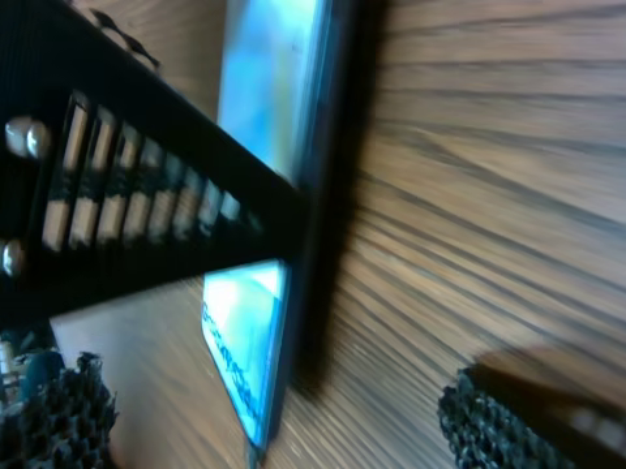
Q1. pixel x=350, y=46 or pixel x=494, y=236 nearer to camera
1. pixel x=350, y=46
2. pixel x=494, y=236
A1. 2.

Q2. How far from pixel x=231, y=206 is pixel x=605, y=151?
1. 4.0 inches
2. 2.8 inches
A2. 2.

Q3. Is the distance from the camera to pixel x=149, y=322 greater than the distance to pixel x=605, y=151?
1. No
2. Yes
A3. 2.

Q4. Let me know the depth of pixel x=575, y=154.
1. 3.2 inches
2. 1.5 inches
3. 0.8 inches
A4. 1.

Q5. Not the pixel distance, the real one: how far is pixel x=575, y=154 from pixel x=494, y=236?
1. 4.3 inches
2. 0.9 inches
3. 1.5 inches
4. 2.5 inches
A5. 2.

Q6. What is the depth value of pixel x=231, y=206?
1. 2.2 inches
2. 10.1 inches
3. 3.7 inches
4. 6.1 inches
A6. 3.

Q7. distance camera pixel x=50, y=153
1. 2.5 inches
2. 3.8 inches
A7. 1.

Q8. Estimate the true distance between pixel x=50, y=153 and pixel x=149, y=322.
1. 36.4 inches
2. 9.1 inches
3. 18.2 inches
4. 4.5 inches
A8. 2.

